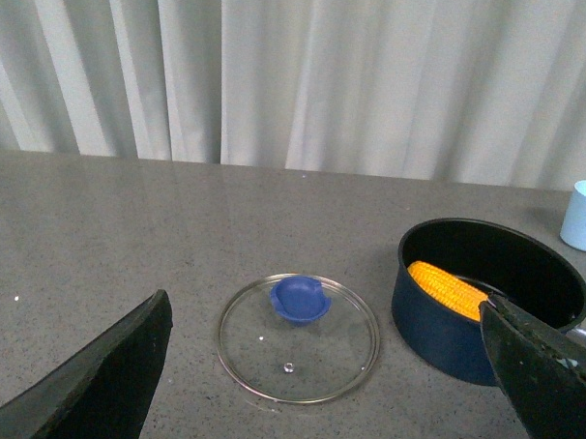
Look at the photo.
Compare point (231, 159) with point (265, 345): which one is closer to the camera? point (265, 345)
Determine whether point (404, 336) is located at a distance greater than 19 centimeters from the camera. yes
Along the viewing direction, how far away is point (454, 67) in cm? 62.0 centimeters
